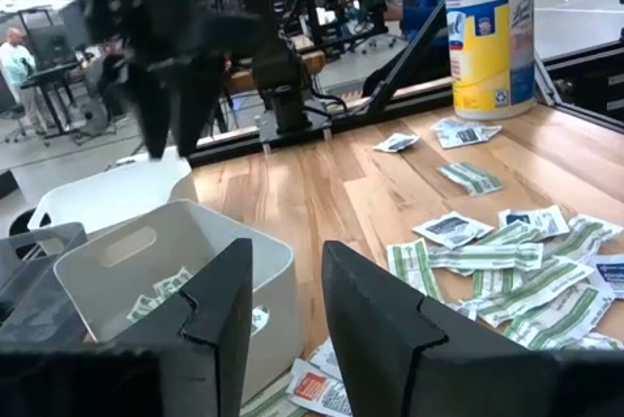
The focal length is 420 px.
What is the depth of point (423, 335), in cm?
6.2
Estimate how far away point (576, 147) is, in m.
0.454
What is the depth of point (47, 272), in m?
0.418
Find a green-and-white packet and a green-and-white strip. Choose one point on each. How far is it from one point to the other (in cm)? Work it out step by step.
Green-and-white packet: at (552, 326), depth ≈ 26.0 cm
Green-and-white strip: at (520, 255), depth ≈ 32.2 cm
Offset across the image ≈ 3.9 cm
Depth offset = 32.2 - 26.0 = 6.2 cm
Straight-line distance = sqrt(offset across the image^2 + depth offset^2) = sqrt(3.9^2 + 6.2^2) = 7.3 cm
